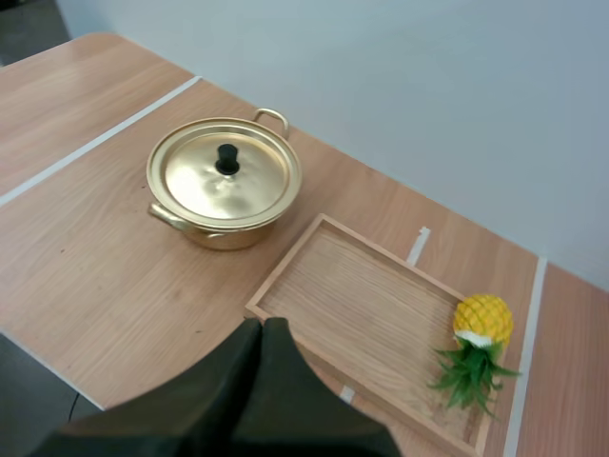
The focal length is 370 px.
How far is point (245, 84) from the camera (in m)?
0.59
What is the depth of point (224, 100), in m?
0.60
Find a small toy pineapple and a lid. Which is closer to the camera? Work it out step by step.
Small toy pineapple: at (482, 324), depth ≈ 36.6 cm
Lid: at (225, 173), depth ≈ 40.5 cm
Comparison: 36.6 < 40.5
Closer to the camera: small toy pineapple
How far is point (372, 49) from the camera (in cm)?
44.9
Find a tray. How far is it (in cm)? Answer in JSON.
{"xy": [366, 314], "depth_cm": 41.1}
